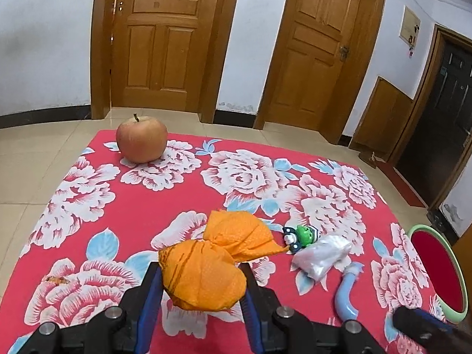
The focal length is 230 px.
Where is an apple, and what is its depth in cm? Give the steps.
Pixel: (141, 139)
Edges: (137, 164), (145, 116)
Apparent size = sqrt((145 - 137)**2 + (164 - 116)**2) = 49 px
Actual size ~ 6.4 cm
Distance = focal length * actual size / apparent size = 230 * 6.4 / 49 = 30.0 cm
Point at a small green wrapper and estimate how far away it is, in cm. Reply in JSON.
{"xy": [301, 235], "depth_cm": 23.1}
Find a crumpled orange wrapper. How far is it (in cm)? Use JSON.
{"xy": [205, 273], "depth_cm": 9.6}
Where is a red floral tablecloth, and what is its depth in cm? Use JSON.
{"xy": [93, 201], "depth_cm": 24.4}
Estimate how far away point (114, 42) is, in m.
1.416
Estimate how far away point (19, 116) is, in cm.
141.0
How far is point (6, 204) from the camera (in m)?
0.876
